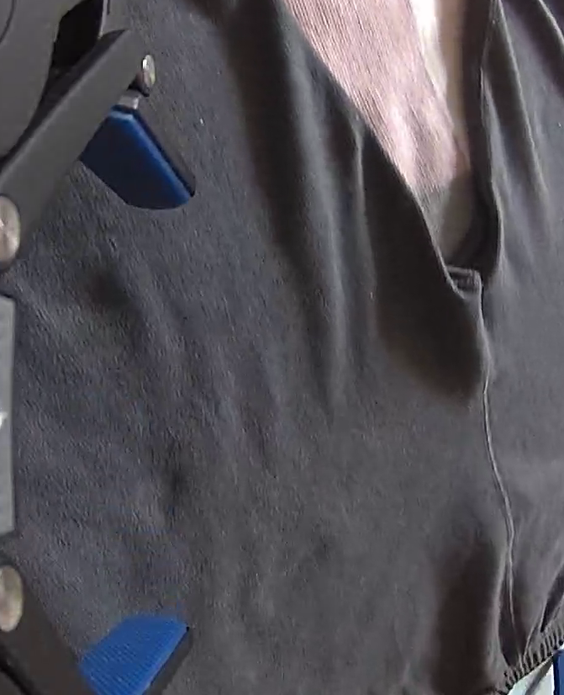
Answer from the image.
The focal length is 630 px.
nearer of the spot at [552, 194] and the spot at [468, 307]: The spot at [468, 307]
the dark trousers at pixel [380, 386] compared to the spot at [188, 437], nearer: The spot at [188, 437]
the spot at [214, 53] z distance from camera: 18.2 cm
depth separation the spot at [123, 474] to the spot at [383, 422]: 5.7 cm
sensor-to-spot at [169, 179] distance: 12.6 cm
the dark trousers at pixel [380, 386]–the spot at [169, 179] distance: 14.2 cm
